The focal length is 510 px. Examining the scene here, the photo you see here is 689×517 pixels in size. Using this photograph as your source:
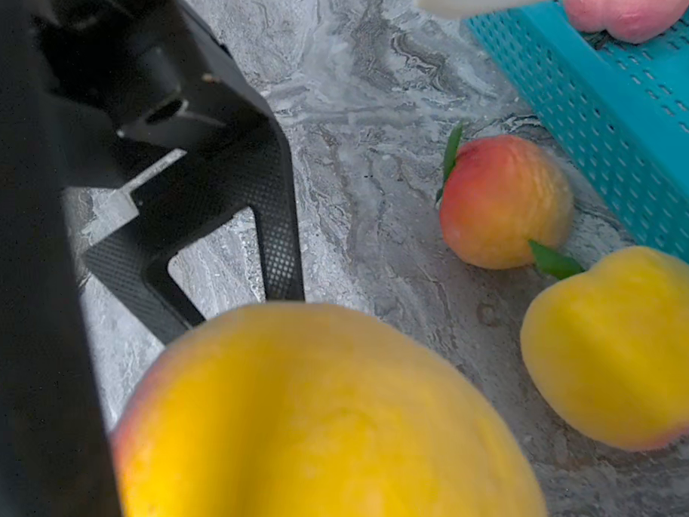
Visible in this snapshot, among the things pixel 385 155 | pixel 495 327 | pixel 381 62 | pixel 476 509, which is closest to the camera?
pixel 476 509

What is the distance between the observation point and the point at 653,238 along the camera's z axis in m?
0.277

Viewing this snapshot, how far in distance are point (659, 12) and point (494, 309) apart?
0.666 feet

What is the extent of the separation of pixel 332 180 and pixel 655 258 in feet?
0.645

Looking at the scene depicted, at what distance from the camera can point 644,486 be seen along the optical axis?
252 millimetres

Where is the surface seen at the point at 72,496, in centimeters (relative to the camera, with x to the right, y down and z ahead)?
(-2.3, 1.9, 4.2)

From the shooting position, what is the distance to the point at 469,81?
385 mm

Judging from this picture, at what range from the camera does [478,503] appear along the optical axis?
0.232ft

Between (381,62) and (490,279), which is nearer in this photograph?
(490,279)

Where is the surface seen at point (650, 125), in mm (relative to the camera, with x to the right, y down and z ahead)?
(119, -50, 213)

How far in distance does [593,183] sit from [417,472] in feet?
0.948

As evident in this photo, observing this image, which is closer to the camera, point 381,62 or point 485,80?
point 485,80

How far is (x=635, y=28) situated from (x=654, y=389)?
23.4 centimetres

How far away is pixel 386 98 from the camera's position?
1.277 feet

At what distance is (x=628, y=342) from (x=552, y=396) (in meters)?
0.039

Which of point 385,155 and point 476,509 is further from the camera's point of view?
point 385,155

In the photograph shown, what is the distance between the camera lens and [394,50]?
16.31 inches

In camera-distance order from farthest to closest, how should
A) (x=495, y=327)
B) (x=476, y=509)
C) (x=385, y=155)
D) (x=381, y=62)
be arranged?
(x=381, y=62) > (x=385, y=155) > (x=495, y=327) > (x=476, y=509)

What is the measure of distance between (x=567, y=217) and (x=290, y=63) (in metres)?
0.258

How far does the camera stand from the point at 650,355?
0.692 feet

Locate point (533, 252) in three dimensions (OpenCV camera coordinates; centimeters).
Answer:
(8.8, -0.4, 25.5)

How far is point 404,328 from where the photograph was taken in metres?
0.301

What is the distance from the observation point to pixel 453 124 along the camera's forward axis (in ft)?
1.206
